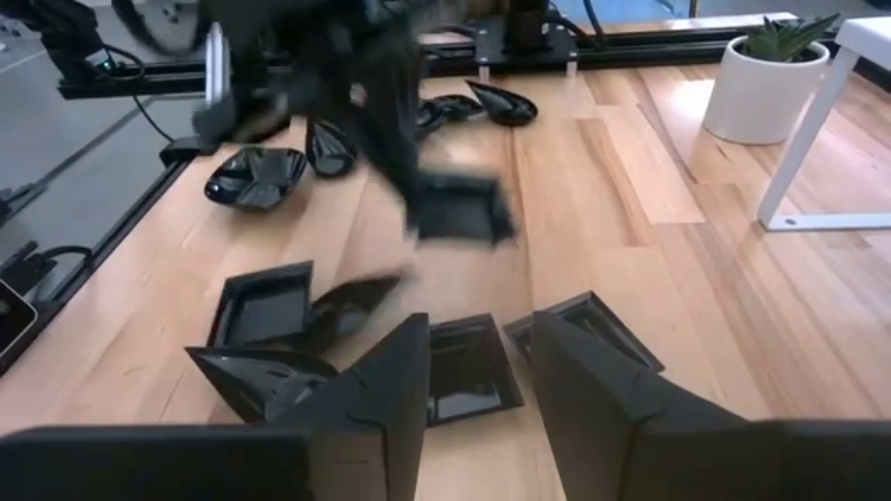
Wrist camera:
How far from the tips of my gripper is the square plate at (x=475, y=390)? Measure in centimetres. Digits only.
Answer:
14.7
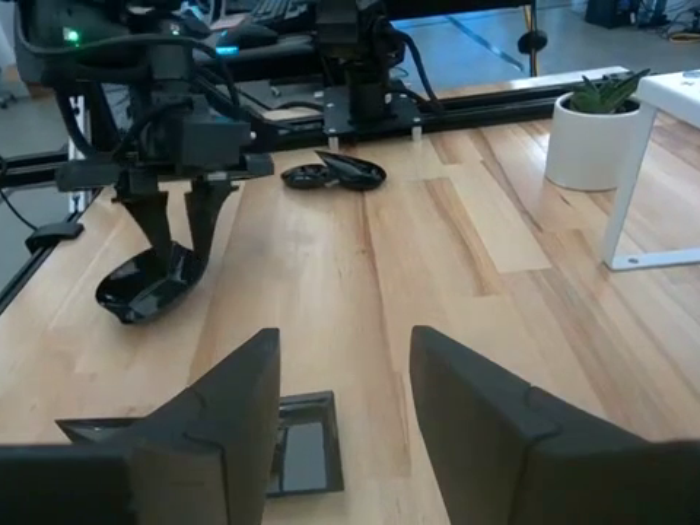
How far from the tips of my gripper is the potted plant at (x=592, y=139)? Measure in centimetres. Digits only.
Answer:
41.7
